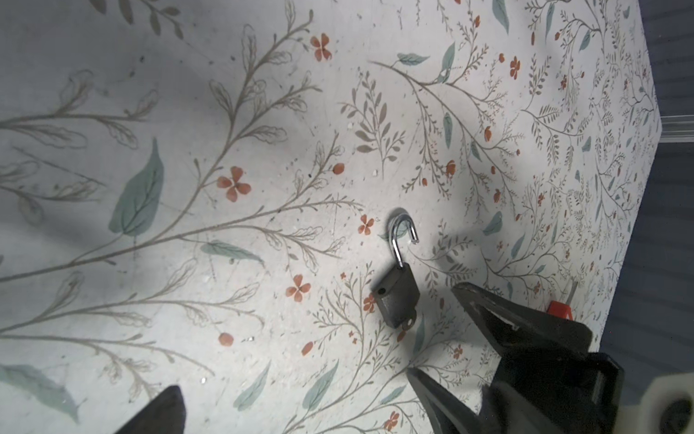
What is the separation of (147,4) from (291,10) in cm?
5.9

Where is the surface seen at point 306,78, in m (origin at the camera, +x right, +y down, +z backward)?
(-0.020, -0.062, -0.151)

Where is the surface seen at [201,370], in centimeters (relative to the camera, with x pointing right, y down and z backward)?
(-6.8, 6.7, -13.9)

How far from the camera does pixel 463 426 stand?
0.164 metres

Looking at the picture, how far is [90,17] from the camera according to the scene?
0.099 meters

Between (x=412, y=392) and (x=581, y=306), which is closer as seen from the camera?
(x=412, y=392)

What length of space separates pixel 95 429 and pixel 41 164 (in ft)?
0.315

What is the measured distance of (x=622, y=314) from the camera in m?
0.673

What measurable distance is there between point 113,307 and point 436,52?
21.8 centimetres

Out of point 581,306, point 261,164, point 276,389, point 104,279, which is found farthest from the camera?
point 581,306

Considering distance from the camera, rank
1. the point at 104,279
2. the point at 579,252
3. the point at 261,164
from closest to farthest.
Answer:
the point at 104,279
the point at 261,164
the point at 579,252

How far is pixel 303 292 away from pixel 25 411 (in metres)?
0.114

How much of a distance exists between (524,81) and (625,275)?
0.644 meters

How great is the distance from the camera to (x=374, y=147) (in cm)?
18.5

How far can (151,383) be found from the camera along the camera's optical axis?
0.126m

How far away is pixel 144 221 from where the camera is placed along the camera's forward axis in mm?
116

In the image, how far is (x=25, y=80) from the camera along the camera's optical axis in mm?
92

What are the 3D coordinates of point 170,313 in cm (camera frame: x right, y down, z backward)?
(-7.5, 3.8, -12.7)

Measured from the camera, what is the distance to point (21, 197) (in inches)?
3.71

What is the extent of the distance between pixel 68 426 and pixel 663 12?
0.789m

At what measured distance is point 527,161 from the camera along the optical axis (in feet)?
1.021

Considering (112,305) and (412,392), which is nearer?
(112,305)
